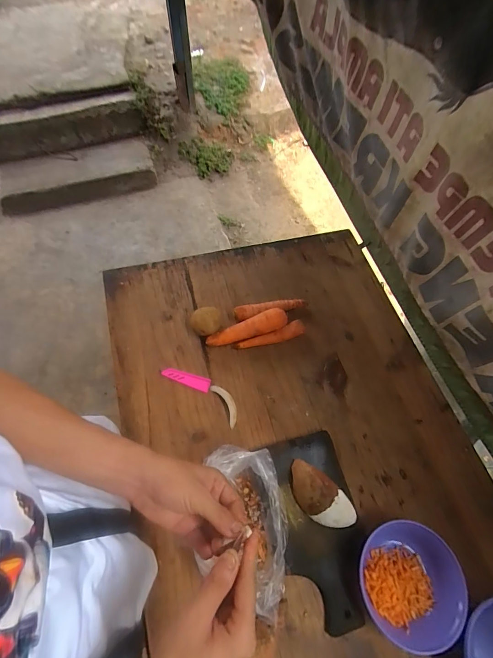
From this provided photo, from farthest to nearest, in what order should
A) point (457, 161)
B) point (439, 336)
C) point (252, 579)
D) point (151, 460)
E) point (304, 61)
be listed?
point (304, 61)
point (439, 336)
point (457, 161)
point (151, 460)
point (252, 579)

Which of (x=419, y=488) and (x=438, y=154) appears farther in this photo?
(x=438, y=154)

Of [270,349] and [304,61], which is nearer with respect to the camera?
[270,349]

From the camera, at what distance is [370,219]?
44.93 inches

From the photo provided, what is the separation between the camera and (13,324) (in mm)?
1684

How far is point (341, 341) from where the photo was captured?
0.721m

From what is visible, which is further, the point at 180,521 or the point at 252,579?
the point at 180,521

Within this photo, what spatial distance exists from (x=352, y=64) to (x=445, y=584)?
1.249 m

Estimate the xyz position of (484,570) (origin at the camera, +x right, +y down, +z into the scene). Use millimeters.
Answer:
(384, 388, 540)

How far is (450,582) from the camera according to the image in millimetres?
467

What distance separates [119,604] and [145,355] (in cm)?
37.7

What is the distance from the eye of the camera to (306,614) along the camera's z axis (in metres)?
0.488

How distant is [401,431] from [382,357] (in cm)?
15.5

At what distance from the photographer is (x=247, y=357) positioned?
664 millimetres

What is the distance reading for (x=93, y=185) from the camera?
2108mm

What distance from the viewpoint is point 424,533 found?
19.57 inches

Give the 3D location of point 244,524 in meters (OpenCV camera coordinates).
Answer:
(-0.002, 0.195, 0.335)

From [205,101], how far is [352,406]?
2566mm

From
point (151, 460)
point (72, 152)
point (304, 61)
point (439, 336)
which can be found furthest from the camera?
point (72, 152)

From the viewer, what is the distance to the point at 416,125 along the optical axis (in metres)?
0.839

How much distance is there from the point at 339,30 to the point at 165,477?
126.8 cm

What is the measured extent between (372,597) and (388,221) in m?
0.941

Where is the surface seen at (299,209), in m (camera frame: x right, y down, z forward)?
(0.369, -0.825, 2.326)
